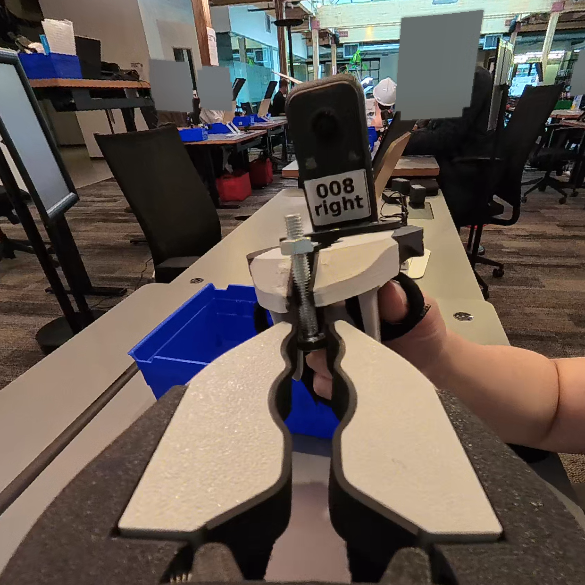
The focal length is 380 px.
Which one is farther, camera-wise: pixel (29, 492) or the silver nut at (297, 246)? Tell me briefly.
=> pixel (29, 492)
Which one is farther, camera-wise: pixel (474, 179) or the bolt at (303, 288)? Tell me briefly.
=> pixel (474, 179)
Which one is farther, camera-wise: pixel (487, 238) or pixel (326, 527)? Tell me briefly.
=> pixel (487, 238)
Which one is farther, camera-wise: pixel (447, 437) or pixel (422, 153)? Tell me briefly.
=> pixel (422, 153)
